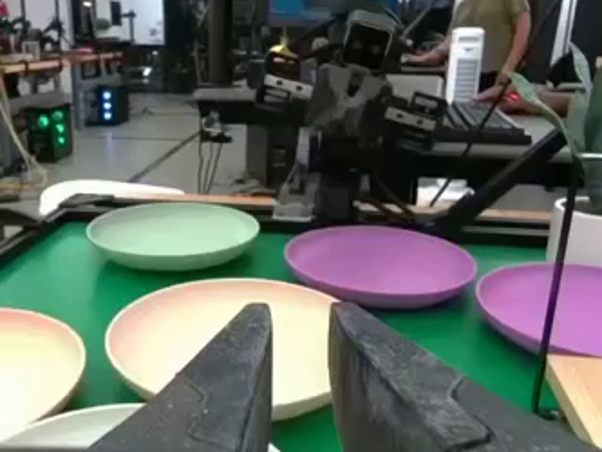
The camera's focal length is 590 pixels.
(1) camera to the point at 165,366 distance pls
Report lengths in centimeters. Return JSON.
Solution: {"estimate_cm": 43.9}
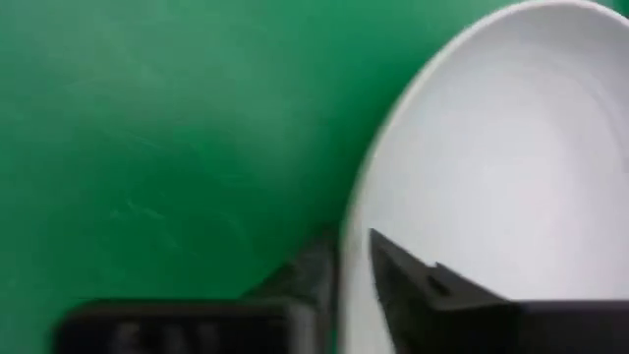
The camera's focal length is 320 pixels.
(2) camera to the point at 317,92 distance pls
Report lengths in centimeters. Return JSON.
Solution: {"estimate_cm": 10.6}
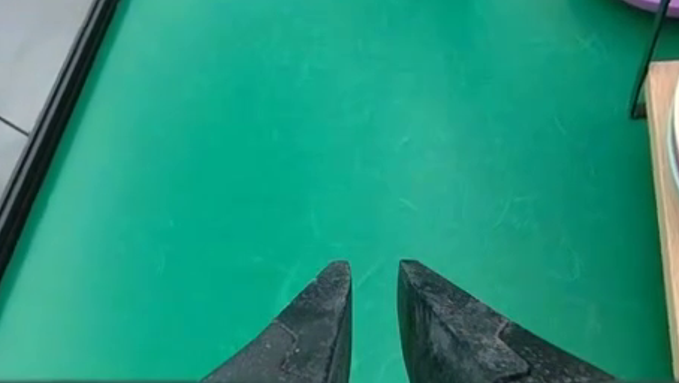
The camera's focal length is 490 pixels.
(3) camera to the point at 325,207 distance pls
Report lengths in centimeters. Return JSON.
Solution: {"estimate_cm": 35.3}
